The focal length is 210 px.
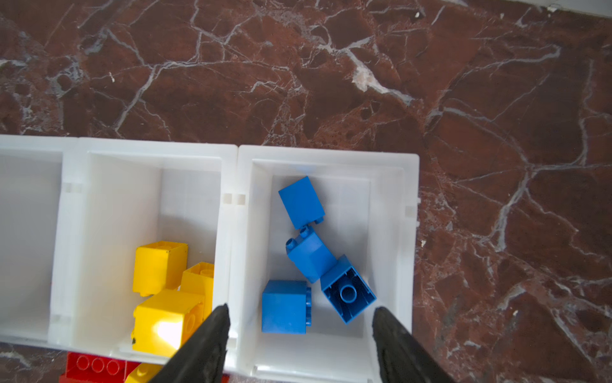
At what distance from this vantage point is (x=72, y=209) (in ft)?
0.514

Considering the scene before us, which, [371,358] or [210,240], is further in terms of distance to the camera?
[210,240]

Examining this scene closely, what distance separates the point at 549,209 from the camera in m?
0.204

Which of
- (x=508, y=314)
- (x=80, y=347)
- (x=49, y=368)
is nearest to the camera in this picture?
(x=80, y=347)

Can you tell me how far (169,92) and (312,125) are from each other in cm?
16.2

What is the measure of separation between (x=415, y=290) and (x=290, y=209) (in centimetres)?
14.4

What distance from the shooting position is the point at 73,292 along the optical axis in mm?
154

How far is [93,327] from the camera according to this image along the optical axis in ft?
0.546

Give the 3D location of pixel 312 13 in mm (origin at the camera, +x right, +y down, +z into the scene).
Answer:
(15, -177, 228)

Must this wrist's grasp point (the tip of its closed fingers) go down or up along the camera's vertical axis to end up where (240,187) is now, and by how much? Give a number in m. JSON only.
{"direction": "up", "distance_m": 0.053}

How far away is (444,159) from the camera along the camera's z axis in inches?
8.39

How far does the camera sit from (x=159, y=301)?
0.570 ft

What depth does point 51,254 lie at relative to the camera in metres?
0.238

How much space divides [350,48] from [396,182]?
154 mm

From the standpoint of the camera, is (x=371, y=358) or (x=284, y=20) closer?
(x=371, y=358)

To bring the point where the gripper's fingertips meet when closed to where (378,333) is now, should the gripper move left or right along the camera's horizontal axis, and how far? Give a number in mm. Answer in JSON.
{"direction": "right", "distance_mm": 33}

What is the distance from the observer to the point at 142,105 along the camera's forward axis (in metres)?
0.240

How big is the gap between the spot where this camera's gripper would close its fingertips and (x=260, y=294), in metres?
0.108

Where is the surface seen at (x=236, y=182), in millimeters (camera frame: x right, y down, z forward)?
(-42, -6, 146)

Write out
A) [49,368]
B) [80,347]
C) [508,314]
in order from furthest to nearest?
[49,368]
[508,314]
[80,347]

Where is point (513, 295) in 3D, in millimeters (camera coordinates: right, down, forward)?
(205, 92, 205)

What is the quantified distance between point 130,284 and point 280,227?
0.478 feet

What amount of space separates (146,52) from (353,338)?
360 mm

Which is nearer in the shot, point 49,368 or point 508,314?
point 508,314

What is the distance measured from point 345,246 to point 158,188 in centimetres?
20.2

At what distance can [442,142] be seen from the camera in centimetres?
21.4

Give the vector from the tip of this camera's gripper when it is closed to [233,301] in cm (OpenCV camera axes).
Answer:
(-4.3, 1.8, 4.9)
